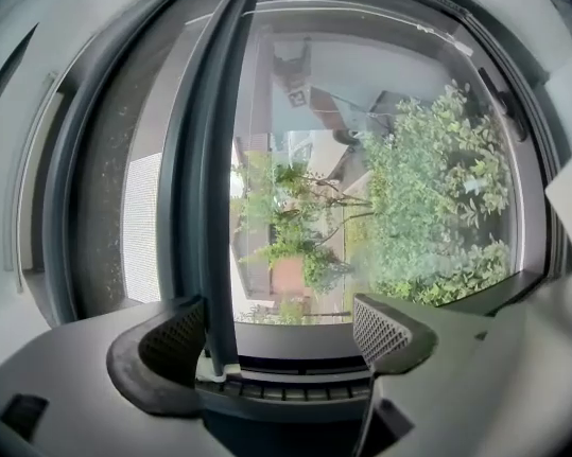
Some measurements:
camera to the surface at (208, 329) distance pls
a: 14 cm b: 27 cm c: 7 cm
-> c
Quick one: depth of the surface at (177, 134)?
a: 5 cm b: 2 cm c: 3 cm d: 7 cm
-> d
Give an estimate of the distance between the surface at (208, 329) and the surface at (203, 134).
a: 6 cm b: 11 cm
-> b
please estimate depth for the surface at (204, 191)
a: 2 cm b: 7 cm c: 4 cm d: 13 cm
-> b
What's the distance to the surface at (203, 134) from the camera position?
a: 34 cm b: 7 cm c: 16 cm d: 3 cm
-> b
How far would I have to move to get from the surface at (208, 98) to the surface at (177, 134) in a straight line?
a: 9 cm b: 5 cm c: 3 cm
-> c
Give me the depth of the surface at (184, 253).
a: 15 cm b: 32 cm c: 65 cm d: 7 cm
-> d
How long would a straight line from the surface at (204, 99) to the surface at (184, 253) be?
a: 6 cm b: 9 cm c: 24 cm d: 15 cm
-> b
